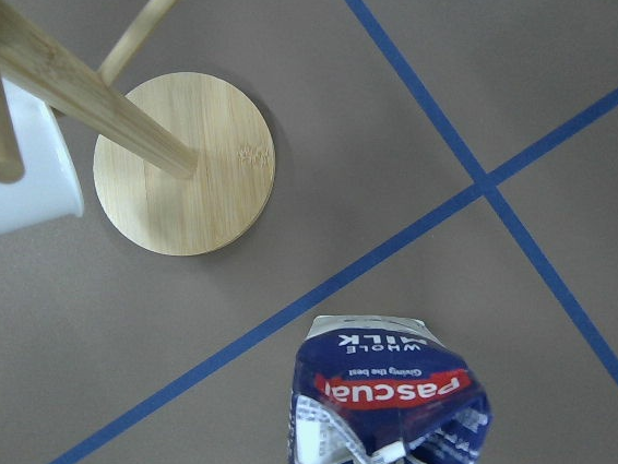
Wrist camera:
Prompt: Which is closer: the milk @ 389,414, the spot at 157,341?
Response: the milk @ 389,414

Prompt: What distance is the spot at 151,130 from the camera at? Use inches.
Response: approx. 10.5 in

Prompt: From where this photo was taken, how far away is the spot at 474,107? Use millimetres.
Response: approx. 346 mm

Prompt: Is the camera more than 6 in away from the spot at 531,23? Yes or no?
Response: yes

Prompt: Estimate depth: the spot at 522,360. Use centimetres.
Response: approx. 33.0 cm

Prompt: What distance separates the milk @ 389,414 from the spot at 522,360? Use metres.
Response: approx. 0.202 m

